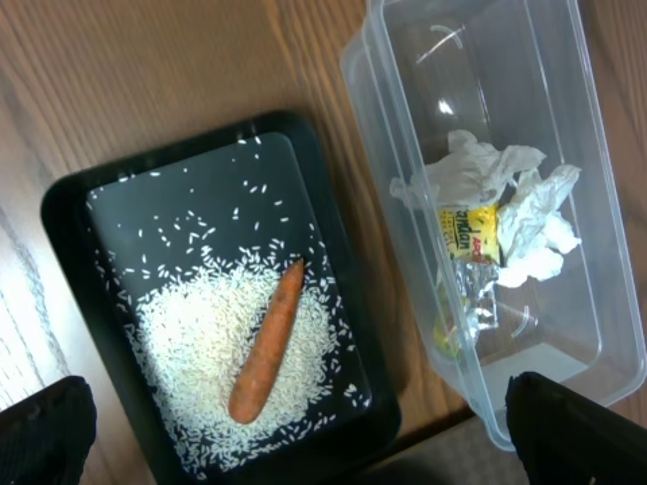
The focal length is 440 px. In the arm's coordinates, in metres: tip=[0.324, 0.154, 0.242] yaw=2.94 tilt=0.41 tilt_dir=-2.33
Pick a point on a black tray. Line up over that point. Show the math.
Black tray: pixel (109, 201)
Where the gripper would land: (221, 250)
Gap right in the image ≈ -0.080 m
Gap up in the image ≈ 0.038 m
Image right, in the arm's axes = (cos(yaw), sin(yaw)) = (cos(2.94), sin(2.94)) = (-0.980, 0.200)
Image up, in the arm's axes = (-sin(yaw), cos(yaw)) = (-0.200, -0.980)
Move = gap right × image right + gap up × image up = -0.080 × (-0.980, 0.200) + 0.038 × (-0.200, -0.980) = (0.071, -0.053) m
Goal = tip + move = (0.324, 0.154) + (0.071, -0.053) = (0.395, 0.101) m
Distance to move = √(0.071² + (-0.053)²) = 0.089 m
Already lined up (within 0.02 m)? 0.089 ≥ 0.02, so no
